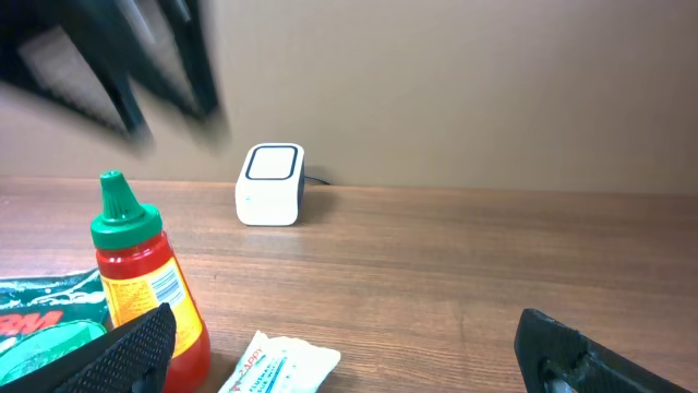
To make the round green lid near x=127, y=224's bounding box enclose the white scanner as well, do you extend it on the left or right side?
Right.

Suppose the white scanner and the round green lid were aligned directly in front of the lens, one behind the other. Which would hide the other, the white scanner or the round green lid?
The round green lid.

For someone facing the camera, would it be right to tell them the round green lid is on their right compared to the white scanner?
Yes.

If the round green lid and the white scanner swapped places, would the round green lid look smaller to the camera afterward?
Yes.

